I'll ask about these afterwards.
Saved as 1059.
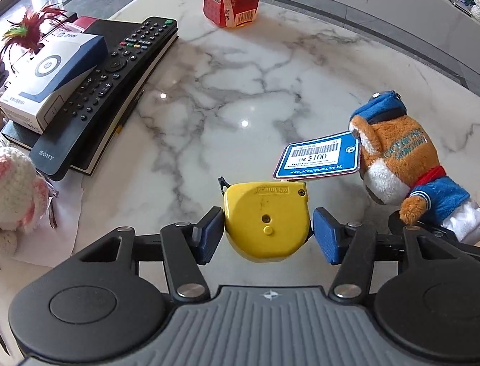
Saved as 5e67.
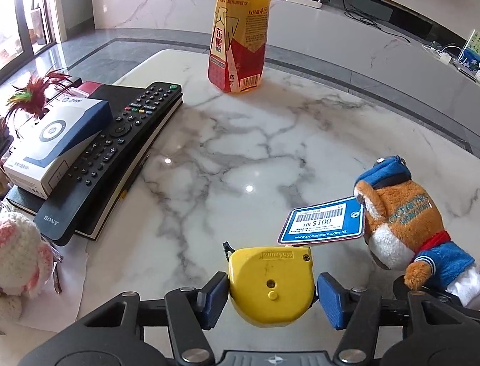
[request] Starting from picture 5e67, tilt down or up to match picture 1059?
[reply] down
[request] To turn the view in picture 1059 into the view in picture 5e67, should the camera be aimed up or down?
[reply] up
